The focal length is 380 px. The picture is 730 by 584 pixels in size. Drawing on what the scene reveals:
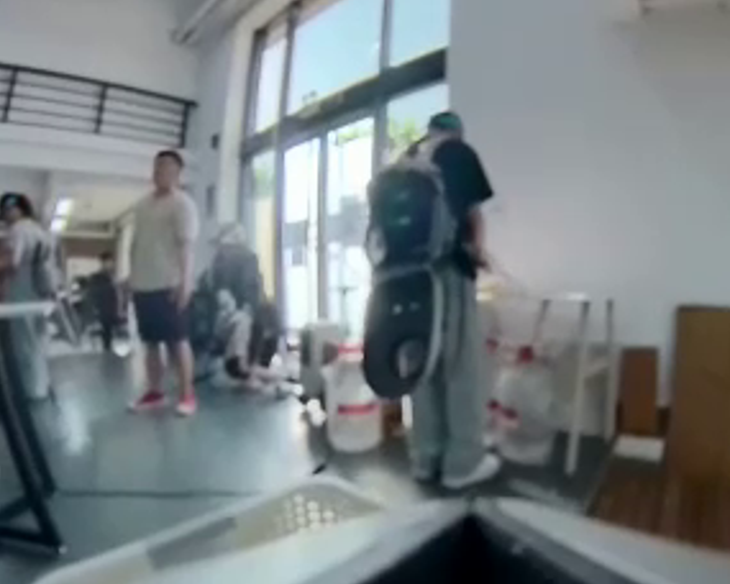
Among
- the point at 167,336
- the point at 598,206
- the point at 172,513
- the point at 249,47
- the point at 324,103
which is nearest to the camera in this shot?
the point at 172,513

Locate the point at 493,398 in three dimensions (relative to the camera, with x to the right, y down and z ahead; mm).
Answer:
(579, 496, 1668)

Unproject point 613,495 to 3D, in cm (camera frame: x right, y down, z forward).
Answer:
(98.9, 85.4, 124.4)

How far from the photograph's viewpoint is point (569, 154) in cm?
190.9

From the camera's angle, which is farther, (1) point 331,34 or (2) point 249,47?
(2) point 249,47

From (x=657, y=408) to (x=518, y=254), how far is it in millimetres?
1171

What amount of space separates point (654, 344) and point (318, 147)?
349.0cm

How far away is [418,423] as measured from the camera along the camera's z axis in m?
1.472

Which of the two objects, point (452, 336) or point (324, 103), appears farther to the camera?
point (324, 103)

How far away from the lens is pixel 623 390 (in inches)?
65.71

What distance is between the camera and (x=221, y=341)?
314.7cm

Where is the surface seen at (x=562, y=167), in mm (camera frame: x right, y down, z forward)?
(1082, -728, 1941)

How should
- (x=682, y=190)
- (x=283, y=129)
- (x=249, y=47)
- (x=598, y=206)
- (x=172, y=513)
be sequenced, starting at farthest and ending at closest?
(x=249, y=47), (x=283, y=129), (x=598, y=206), (x=682, y=190), (x=172, y=513)

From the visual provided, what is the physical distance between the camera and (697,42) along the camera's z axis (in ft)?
4.452

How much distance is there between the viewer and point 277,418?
231.2 cm

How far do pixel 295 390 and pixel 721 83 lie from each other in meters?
3.169

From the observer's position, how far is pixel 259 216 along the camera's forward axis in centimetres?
474.0

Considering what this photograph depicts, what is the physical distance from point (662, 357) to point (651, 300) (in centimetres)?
30.6

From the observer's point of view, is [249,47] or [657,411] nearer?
[657,411]

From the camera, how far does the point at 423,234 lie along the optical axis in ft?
4.253

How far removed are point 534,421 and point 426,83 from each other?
2755 mm

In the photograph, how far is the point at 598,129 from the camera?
1786 mm

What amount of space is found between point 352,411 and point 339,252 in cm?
216.5
